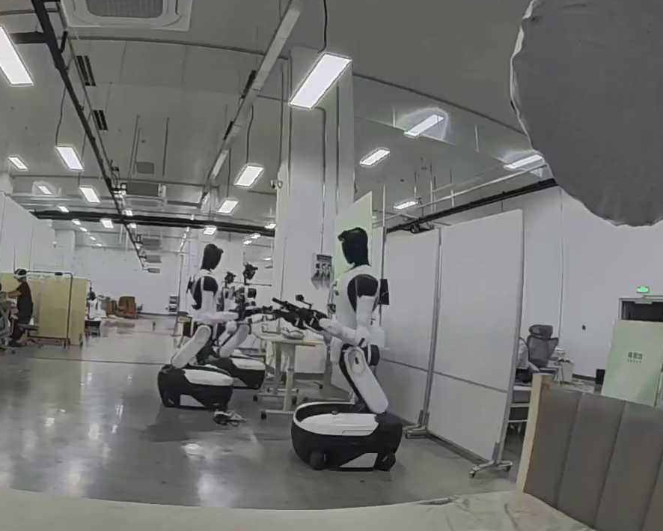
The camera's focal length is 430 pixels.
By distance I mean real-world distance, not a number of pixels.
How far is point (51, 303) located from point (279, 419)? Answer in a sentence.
Taking depth into account, point (51, 303) and point (279, 419) are 5.49 meters apart.
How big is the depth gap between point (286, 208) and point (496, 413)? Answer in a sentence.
The distance from the camera to point (286, 208) minus the distance to point (496, 413) comes out to 3.71 meters.
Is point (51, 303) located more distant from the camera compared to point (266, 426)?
Yes.
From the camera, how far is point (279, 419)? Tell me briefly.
Point (279, 419) is at a depth of 3.77 meters.
